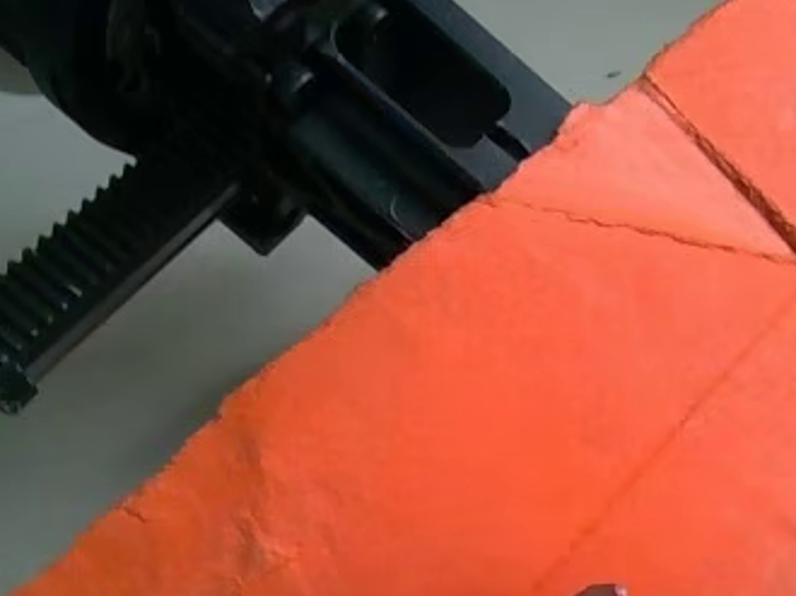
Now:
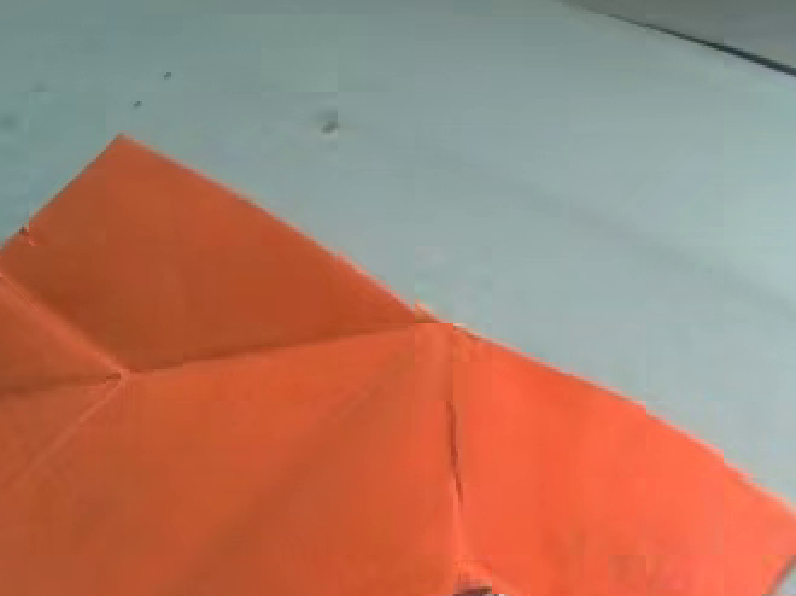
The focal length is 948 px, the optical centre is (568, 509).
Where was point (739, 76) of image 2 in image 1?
out of view
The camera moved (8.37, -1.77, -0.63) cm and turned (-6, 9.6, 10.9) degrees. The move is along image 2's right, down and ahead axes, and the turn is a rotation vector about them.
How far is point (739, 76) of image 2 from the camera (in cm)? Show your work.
In image 1: out of view, so can't triangulate
Estimated depth: about 17.6 cm
